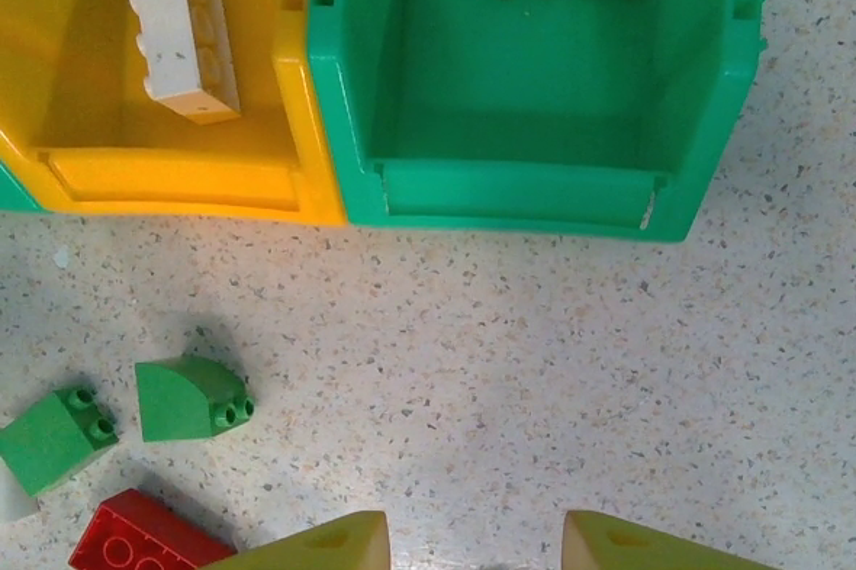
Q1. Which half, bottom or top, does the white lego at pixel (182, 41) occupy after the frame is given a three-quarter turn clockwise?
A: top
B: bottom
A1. B

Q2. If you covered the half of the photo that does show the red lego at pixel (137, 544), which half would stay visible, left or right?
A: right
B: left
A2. A

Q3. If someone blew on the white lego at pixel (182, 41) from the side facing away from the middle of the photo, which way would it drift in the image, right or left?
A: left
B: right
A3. B

